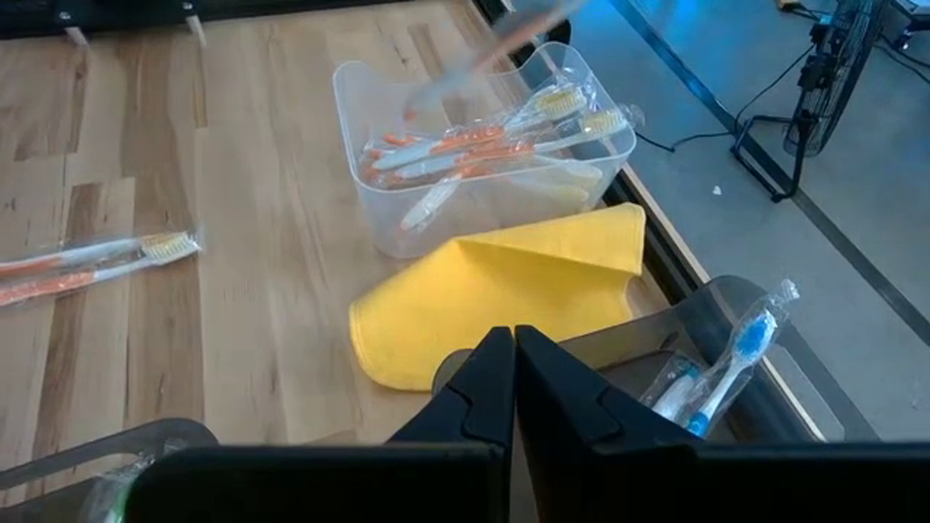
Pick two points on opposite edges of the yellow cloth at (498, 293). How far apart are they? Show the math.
True size: about 20.3 cm
Endpoints: (355, 344), (643, 243)
Apparent size = sqrt((643 - 355)^2 + (344 - 243)^2) = 305 px
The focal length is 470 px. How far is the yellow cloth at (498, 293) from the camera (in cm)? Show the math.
Distance from the camera = focal length * true size / apparent size = 470 * 20.3 / 305 = 31.3 cm
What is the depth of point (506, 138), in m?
0.368
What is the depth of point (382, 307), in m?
0.287
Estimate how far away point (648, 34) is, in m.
2.352
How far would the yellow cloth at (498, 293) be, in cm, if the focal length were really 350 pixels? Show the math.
Distance from the camera = focal length * true size / apparent size = 350 * 20.3 / 305 = 23.3 cm
